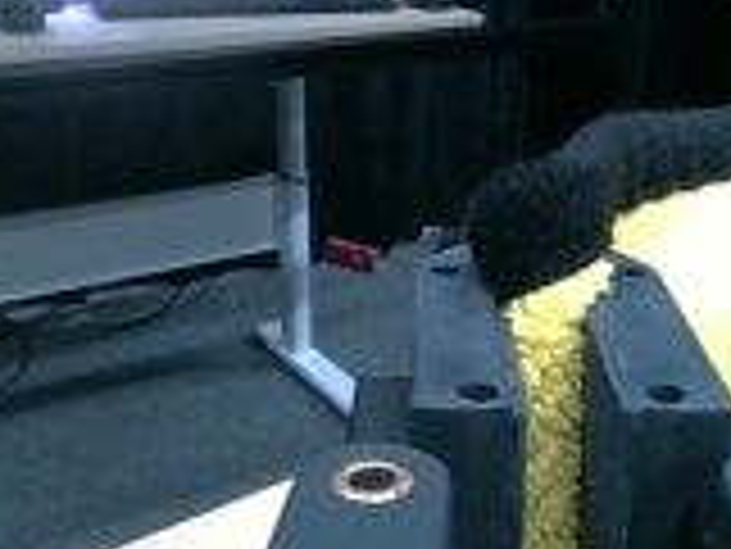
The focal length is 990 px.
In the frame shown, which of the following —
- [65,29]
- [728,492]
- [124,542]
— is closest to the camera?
[728,492]

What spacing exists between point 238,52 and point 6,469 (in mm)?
873

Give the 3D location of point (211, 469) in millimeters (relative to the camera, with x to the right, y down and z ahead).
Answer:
(-254, 325, 1661)

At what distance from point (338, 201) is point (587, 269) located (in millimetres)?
2285

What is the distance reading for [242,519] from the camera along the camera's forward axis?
553 mm

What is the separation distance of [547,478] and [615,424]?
16 mm

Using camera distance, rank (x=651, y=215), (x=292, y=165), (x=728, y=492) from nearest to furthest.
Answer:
(x=728, y=492), (x=651, y=215), (x=292, y=165)

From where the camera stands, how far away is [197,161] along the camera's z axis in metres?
2.02

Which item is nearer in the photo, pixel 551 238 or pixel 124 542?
pixel 551 238

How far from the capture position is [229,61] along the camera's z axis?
1168mm

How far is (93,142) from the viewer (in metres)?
1.91

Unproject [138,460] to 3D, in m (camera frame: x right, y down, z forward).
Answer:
(-0.376, 0.311, 1.677)

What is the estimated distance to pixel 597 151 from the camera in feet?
0.38

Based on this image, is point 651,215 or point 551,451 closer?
point 551,451

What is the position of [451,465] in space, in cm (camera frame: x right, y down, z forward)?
(0.7, 1.5, 7.7)

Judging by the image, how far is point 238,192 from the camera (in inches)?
72.28

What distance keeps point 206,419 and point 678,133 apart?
5.620ft

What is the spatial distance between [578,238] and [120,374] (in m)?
1.91

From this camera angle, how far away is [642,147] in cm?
12.8

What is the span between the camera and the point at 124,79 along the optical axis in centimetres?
111.0

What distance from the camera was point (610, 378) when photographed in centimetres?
8.0

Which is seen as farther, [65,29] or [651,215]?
[65,29]

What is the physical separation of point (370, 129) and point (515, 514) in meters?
2.30
